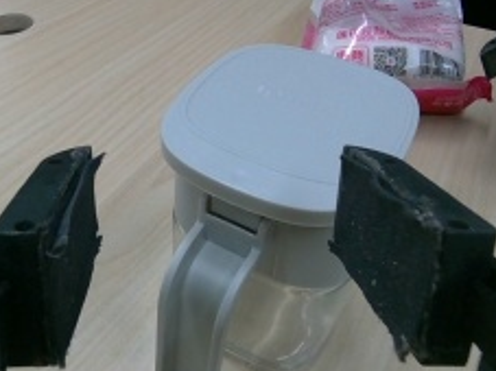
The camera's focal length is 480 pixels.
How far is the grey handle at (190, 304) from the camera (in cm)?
14.6
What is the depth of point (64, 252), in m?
0.075
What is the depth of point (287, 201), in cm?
12.9
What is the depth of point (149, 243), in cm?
26.2
